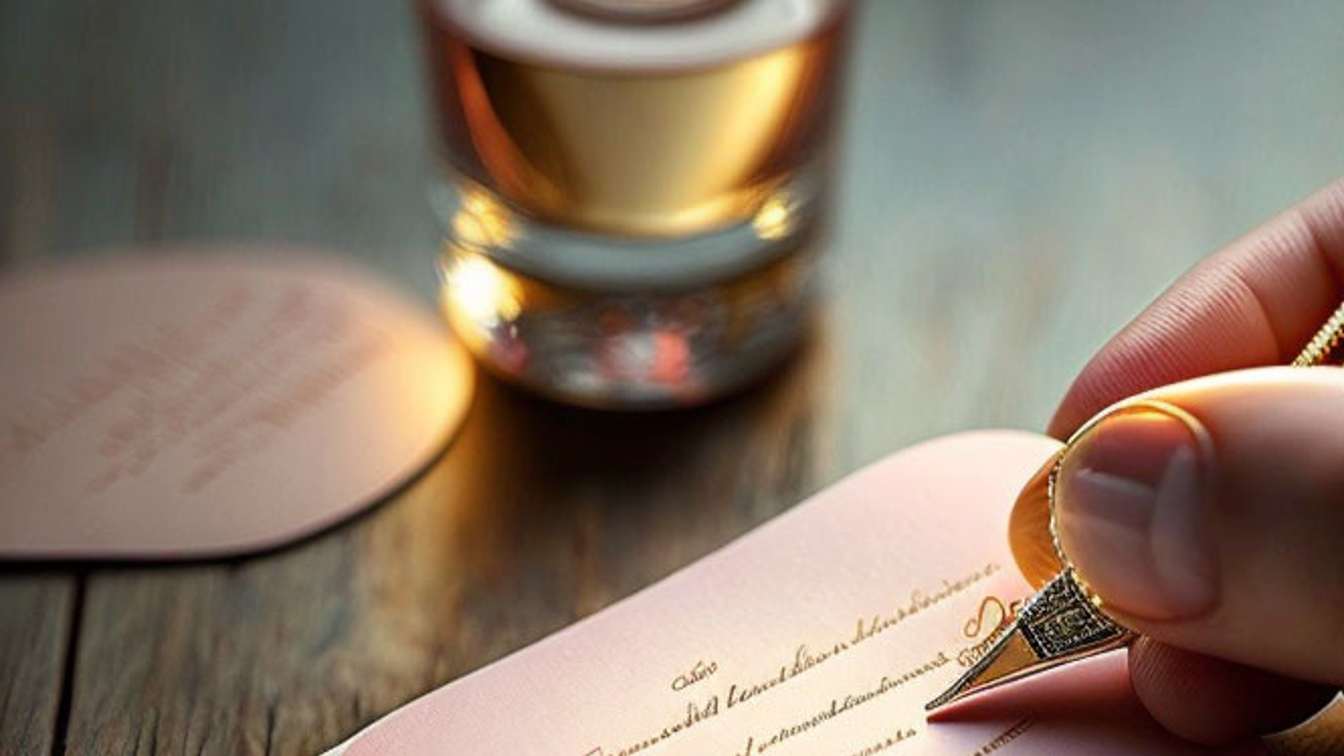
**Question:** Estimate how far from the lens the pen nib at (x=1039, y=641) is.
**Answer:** Somewhere near 12.0 in.

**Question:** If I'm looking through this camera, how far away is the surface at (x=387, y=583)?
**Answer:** Depth: 13.0 in.

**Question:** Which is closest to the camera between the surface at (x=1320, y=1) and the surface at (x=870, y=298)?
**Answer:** It's the surface at (x=870, y=298).

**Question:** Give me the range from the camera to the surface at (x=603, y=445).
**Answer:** Around 13.8 in.

